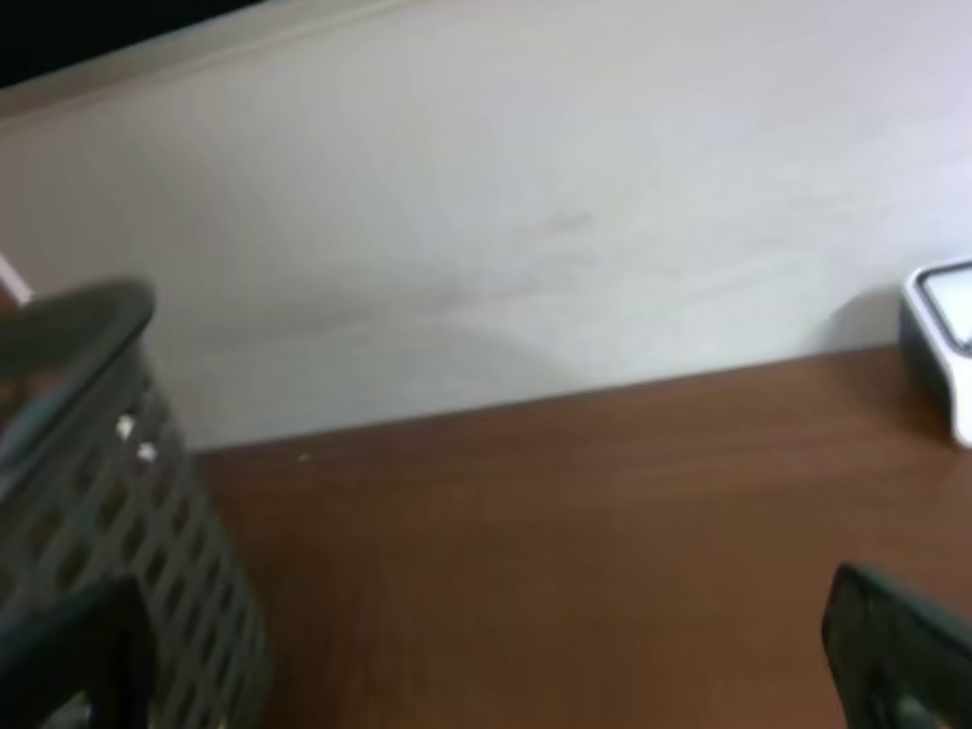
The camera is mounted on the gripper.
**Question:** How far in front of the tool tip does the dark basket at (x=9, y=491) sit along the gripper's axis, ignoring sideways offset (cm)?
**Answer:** It's 13.7 centimetres.

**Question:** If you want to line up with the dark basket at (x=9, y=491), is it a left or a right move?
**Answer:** Pretty sure it's left.

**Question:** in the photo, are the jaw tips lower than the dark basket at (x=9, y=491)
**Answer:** Yes.

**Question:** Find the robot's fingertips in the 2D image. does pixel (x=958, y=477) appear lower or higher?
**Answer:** In the 2D image, pixel (x=958, y=477) appears higher than the robot's fingertips.

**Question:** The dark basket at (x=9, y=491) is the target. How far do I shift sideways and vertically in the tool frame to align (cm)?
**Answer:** It's 18.1 centimetres to the left and 8.3 centimetres down.

